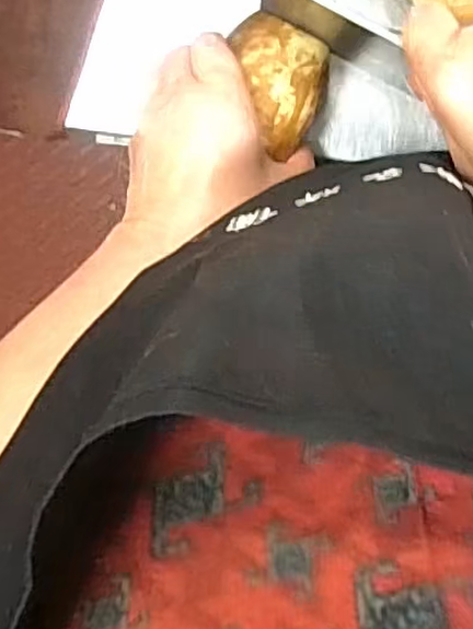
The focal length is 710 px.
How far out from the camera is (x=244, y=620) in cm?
15.7

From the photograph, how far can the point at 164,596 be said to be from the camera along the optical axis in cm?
16.6

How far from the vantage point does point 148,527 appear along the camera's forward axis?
175 millimetres

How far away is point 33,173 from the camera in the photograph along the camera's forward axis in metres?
1.273

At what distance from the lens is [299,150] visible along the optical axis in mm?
368

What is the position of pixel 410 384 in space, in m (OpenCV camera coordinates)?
(0.037, 0.013, 0.156)

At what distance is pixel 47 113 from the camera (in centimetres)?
41.7

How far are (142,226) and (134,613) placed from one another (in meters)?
0.189

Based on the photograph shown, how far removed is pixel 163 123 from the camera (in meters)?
0.326

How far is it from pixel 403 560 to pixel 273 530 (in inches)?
1.09

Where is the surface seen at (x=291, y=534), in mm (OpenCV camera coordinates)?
(12, 44, 166)

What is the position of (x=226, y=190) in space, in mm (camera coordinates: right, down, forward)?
(-4, -58, 321)

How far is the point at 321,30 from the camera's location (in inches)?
13.57

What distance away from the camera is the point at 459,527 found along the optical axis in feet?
0.523
